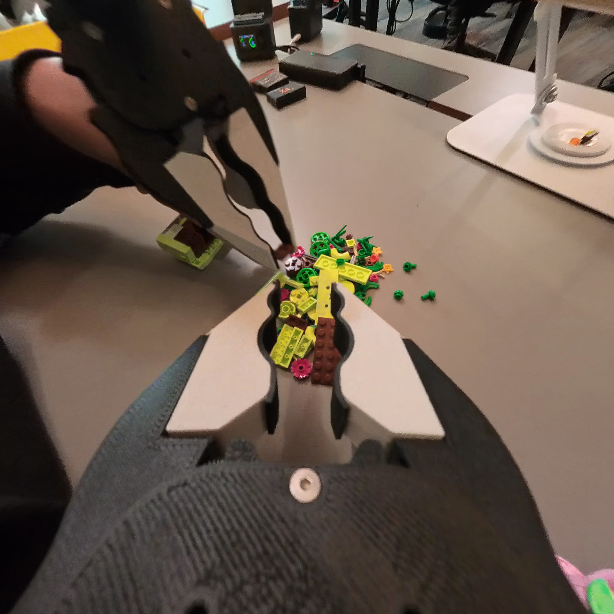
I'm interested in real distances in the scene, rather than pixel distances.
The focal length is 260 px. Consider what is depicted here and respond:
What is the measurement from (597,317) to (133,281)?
394 millimetres

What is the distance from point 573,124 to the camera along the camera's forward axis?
0.962ft

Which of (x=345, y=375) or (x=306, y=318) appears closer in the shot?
(x=345, y=375)

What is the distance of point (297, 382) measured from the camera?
7.47 inches

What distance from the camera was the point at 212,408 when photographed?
0.07 meters

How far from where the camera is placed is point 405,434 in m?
0.06

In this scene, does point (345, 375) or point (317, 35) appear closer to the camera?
point (345, 375)

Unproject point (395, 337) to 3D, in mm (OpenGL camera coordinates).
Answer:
(32, -11, -94)

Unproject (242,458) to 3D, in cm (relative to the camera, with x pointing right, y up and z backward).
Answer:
(-1.4, -3.4, -5.7)

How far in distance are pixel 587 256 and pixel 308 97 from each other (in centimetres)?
42.6

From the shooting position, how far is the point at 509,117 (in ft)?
1.07

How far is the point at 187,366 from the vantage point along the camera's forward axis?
0.264ft

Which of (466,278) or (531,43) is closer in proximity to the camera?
(466,278)

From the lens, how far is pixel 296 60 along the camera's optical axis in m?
0.44

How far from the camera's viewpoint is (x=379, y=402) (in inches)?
2.77

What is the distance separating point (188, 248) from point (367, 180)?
0.693ft

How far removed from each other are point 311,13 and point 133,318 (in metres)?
0.66
